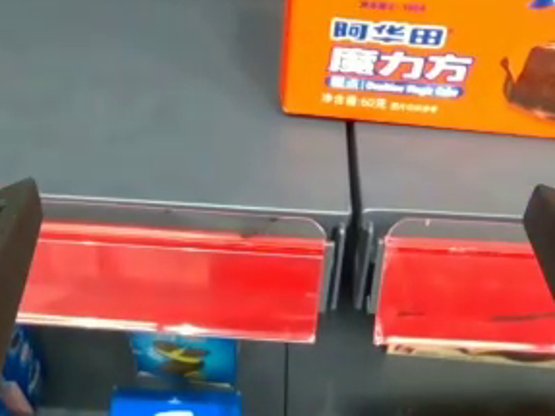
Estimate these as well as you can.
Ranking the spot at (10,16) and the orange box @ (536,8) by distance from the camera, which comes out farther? spot at (10,16)
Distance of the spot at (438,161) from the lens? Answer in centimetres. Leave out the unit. 23.6
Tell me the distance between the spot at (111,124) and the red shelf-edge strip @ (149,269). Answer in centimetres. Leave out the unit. 6.3
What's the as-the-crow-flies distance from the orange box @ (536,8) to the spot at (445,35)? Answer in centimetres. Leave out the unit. 2.8
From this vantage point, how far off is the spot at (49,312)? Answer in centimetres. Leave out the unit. 22.8
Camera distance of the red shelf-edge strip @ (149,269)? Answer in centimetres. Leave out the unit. 21.9
